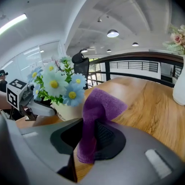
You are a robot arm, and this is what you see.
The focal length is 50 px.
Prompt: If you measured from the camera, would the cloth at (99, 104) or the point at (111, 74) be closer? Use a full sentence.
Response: Between the point at (111, 74) and the cloth at (99, 104), the nearer to the camera turns out to be the cloth at (99, 104).

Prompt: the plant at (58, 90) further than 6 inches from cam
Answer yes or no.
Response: no

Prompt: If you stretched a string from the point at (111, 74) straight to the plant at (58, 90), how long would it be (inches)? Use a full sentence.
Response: The point at (111, 74) and the plant at (58, 90) are 31.3 inches apart.

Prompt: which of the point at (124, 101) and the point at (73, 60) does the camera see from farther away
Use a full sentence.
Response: Of the point at (124, 101) and the point at (73, 60), the camera is farther from the point at (73, 60).

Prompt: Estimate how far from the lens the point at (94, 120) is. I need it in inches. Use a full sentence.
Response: The point at (94, 120) lies at roughly 3.7 inches from the camera.

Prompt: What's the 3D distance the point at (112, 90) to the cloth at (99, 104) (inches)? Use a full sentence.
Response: Between the point at (112, 90) and the cloth at (99, 104), the distance is 8.5 inches.

